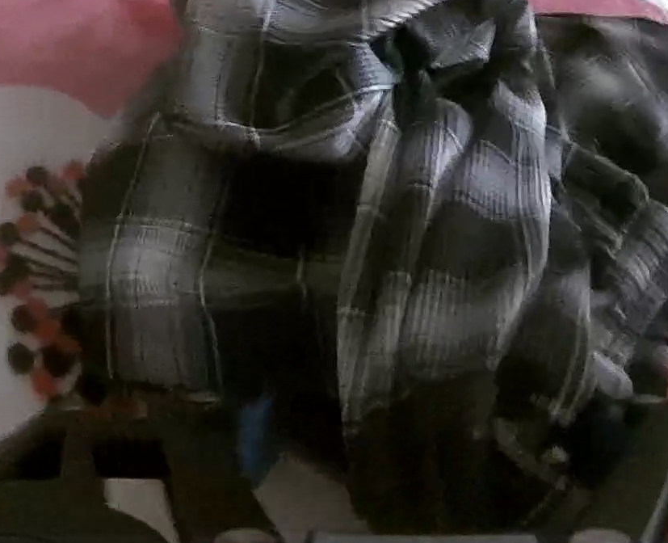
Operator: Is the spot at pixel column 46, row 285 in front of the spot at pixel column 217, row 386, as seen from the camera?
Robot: no
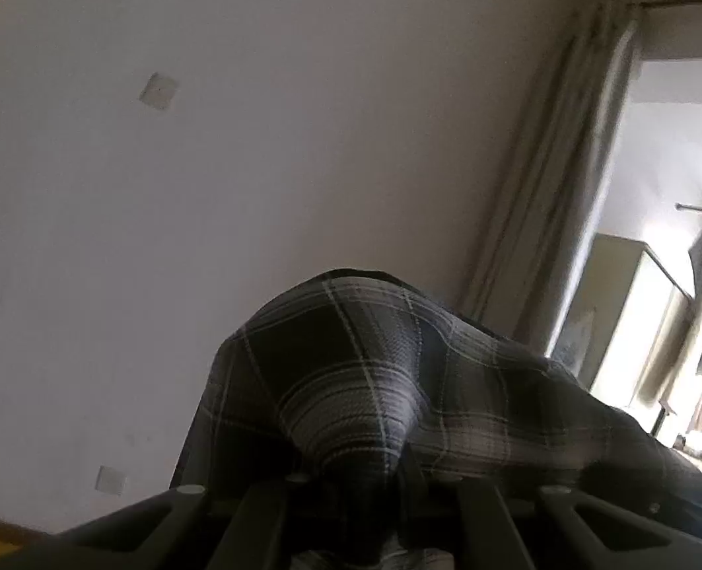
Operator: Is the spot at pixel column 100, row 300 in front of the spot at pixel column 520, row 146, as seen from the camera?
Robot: yes
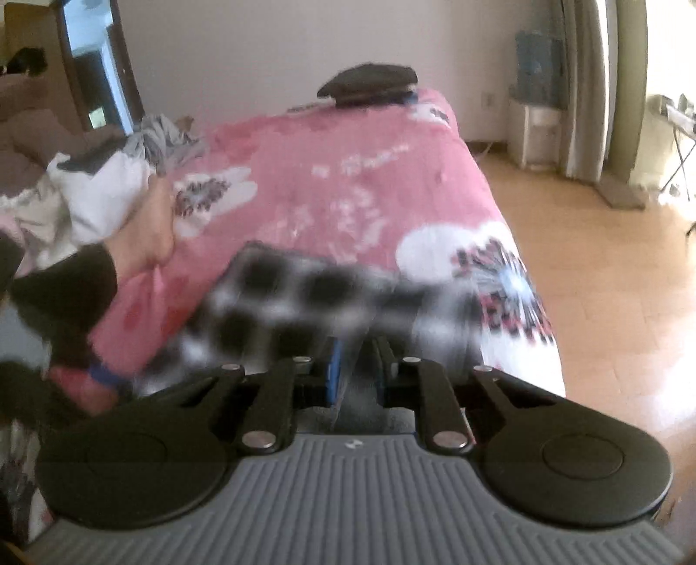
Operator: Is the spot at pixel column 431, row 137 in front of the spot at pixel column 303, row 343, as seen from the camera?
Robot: no
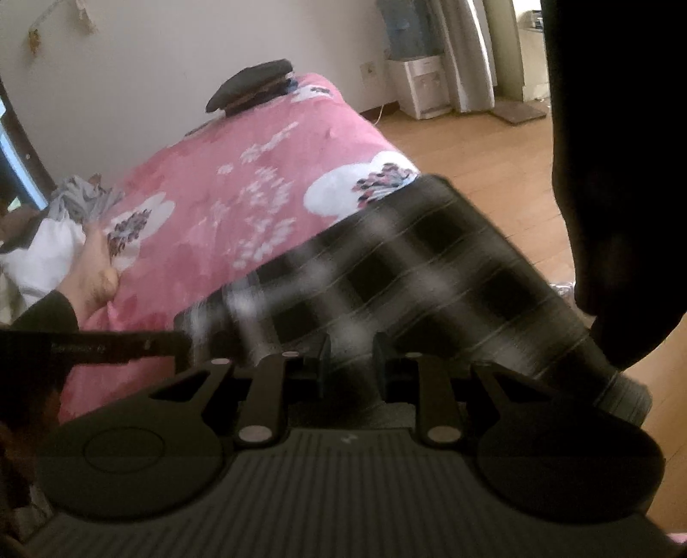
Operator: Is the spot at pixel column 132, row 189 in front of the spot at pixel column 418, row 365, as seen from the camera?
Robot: no
